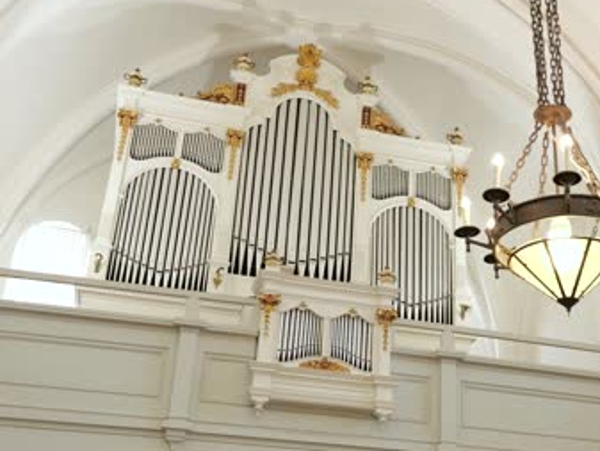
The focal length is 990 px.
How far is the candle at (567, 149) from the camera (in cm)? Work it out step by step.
Endpoints: (565, 132), (565, 170)
Real span ≈ 19.1 cm
Span in the image = 170 - 132 = 38 px
Distance = focal length × real span / span in the image = 990 × 19.1 / 38 = 497.6 cm
